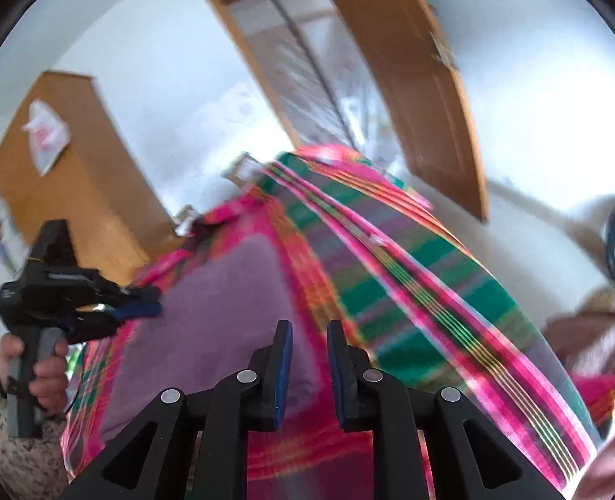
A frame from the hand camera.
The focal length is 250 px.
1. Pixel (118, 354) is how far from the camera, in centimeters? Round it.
33 centimeters.
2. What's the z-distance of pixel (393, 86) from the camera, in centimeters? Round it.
139 centimeters.
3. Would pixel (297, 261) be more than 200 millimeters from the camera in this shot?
Yes.
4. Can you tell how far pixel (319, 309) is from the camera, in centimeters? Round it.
21 centimeters.
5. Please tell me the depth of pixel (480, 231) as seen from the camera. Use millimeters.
1116 millimeters.
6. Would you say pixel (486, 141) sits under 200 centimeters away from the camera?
Yes.
